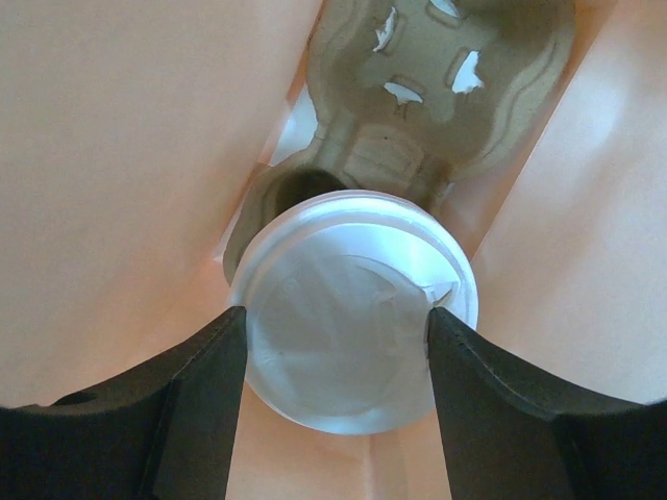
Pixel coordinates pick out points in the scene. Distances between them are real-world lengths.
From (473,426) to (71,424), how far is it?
7.6cm

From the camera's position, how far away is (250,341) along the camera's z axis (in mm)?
145

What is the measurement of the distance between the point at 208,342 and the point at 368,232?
55mm

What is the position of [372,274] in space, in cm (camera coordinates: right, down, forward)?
(1.2, 0.8, 13.8)

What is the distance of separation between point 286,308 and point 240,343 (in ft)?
0.063

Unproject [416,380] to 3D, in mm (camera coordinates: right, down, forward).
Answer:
(28, 44, 148)

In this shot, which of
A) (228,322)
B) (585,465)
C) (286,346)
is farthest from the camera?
(286,346)

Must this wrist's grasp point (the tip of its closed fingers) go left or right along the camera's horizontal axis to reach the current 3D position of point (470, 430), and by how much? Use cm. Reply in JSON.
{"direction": "right", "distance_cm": 2.8}

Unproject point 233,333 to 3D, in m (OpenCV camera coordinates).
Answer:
(-0.027, 0.023, 0.123)

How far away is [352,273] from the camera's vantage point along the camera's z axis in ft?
0.455

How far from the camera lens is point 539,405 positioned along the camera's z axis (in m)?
0.066

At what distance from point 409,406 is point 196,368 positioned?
0.084m

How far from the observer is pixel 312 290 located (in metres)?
0.141

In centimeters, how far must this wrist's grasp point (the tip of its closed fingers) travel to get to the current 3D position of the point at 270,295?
2.4

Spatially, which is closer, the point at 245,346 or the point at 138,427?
the point at 138,427

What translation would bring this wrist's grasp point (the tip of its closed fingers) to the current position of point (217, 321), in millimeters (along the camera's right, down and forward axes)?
(-36, 0, -21)

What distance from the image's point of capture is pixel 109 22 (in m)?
0.120

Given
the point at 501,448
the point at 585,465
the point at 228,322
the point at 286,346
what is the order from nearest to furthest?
the point at 585,465 < the point at 501,448 < the point at 228,322 < the point at 286,346

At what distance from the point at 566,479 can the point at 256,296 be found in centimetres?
10.2

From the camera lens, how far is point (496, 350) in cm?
10.1

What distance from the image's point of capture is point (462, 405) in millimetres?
104

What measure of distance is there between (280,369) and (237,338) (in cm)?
2.8

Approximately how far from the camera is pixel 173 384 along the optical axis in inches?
3.26

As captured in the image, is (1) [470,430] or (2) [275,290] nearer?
(1) [470,430]

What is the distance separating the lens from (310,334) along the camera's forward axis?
0.144 m

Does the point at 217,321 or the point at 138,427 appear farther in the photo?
the point at 217,321
